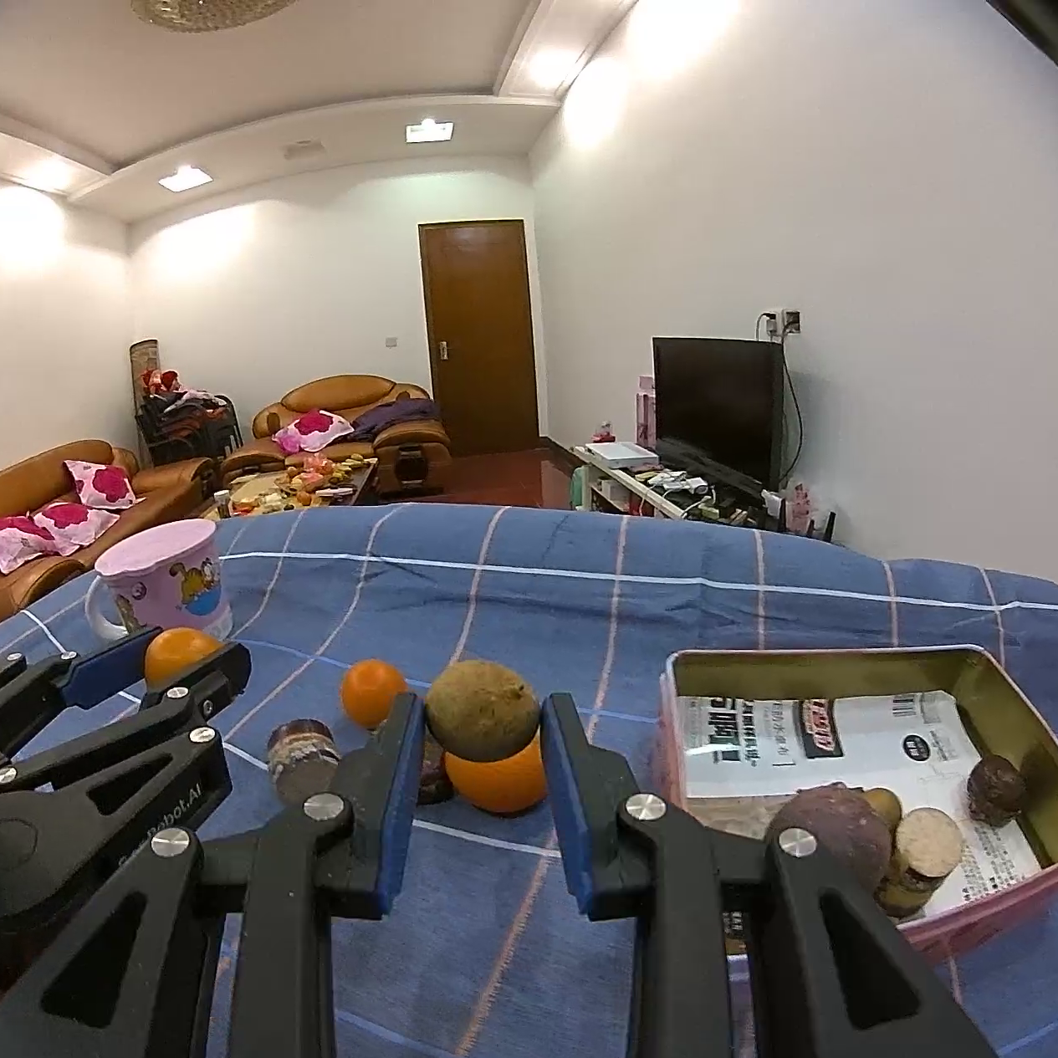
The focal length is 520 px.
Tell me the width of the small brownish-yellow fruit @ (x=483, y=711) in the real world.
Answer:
~2.6 centimetres.
